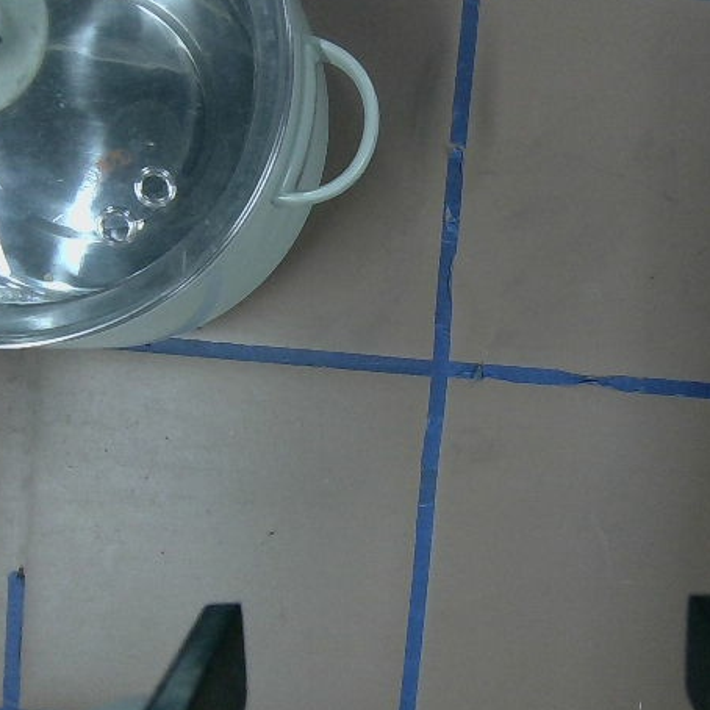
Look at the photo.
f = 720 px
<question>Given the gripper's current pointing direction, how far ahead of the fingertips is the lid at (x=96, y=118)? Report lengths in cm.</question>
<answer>19.3 cm</answer>
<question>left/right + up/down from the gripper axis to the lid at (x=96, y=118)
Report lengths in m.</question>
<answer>left 0.158 m; up 0.151 m</answer>
